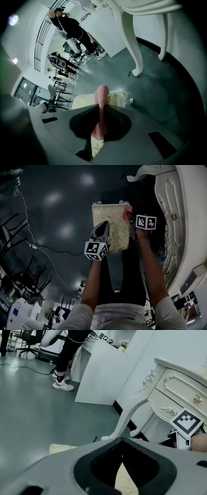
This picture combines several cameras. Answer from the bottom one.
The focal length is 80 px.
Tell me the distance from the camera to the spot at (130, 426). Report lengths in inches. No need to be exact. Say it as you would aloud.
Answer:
forty inches
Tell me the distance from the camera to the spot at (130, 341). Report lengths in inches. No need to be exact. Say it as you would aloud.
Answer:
twenty-seven inches
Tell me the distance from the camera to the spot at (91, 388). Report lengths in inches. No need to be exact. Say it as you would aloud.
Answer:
thirty-nine inches
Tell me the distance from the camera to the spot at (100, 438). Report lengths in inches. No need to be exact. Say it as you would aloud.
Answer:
thirty-one inches
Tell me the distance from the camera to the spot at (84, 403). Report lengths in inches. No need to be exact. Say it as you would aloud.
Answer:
forty-three inches
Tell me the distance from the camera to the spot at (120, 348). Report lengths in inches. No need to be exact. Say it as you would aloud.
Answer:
thirty-four inches
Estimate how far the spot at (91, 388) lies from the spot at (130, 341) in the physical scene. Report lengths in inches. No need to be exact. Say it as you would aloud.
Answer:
twenty-eight inches
